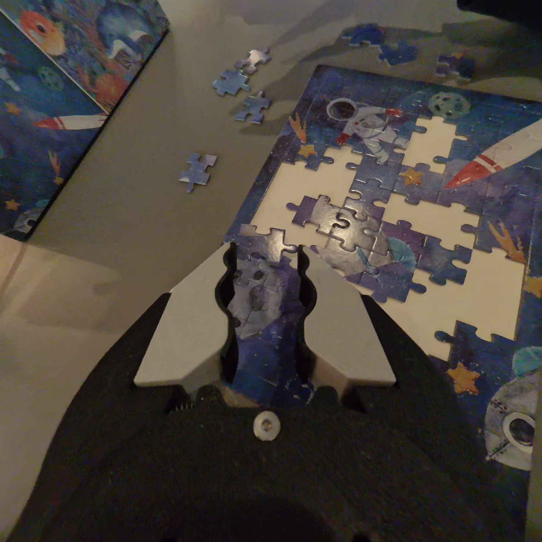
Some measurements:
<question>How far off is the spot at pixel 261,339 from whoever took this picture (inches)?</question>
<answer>6.0 inches</answer>
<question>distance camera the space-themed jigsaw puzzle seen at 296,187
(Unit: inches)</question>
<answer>7.4 inches</answer>
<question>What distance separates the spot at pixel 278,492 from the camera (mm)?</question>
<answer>41 millimetres</answer>
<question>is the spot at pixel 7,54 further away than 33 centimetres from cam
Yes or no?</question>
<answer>No</answer>
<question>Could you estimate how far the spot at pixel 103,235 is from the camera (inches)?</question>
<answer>7.6 inches</answer>
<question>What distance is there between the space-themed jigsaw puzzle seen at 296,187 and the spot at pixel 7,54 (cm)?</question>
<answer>24.1 centimetres</answer>
